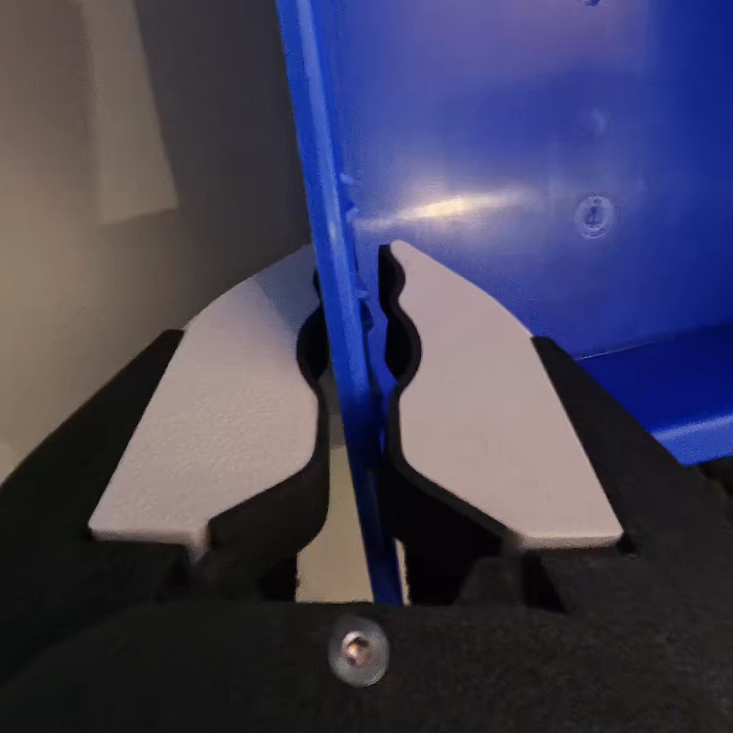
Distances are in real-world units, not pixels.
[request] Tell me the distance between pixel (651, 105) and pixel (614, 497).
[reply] ~164 mm
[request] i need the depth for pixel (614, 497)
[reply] ~72 mm
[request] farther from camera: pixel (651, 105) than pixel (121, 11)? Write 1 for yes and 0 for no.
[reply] 1
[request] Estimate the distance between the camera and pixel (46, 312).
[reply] ~169 mm
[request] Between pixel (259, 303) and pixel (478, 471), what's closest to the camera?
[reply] Pixel (478, 471)
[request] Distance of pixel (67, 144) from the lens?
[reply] ~150 mm
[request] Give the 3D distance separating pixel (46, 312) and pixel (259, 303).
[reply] ~107 mm
